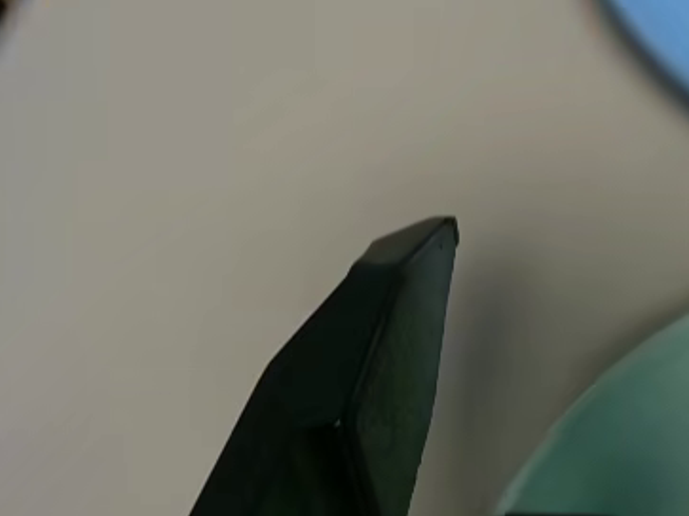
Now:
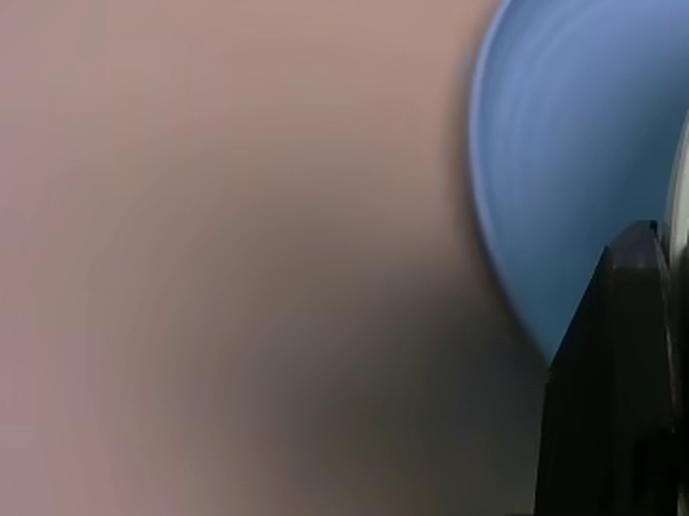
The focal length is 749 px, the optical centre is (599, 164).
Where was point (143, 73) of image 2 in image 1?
[309, 54]
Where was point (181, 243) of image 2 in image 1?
[395, 171]
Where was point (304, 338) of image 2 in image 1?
[526, 211]
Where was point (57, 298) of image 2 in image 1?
[321, 243]
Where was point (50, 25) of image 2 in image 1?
[226, 46]
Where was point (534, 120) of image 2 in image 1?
out of view
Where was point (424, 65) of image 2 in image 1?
out of view
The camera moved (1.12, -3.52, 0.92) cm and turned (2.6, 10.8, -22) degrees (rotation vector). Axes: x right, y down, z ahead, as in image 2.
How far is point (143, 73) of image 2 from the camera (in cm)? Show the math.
Same point in image 1: (309, 54)
Lens distortion: small
With the camera's turn undone = (309, 54) rotated by (-2.6, -10.8, 22) degrees = (203, -57)
Parallax in y = -57 - 73 = -130 px
Pixels from centre = -57 - 164 = -221 px
Depth = (focal length * move down - pixels from centre * move ahead) / parallax = (749 * (-3.52) - (-221) * 0.92) / (-130) = (-2636.48 - (-203.32)) / (-130) = -2433.16 / (-130) = 18.7 cm
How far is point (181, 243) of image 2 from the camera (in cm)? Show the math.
Same point in image 1: (395, 171)
Lens distortion: small
With the camera's turn undone = (395, 171) rotated by (-2.6, -10.8, 22) degrees = (244, 95)
Parallax in y = 95 - 243 = -148 px
Pixels from centre = 95 - 164 = -69 px
Depth = (focal length * move down - pixels from centre * move ahead) / parallax = (749 * (-3.52) - (-69) * 0.92) / (-148) = (-2636.48 - (-63.48)) / (-148) = -2573 / (-148) = 17.4 cm
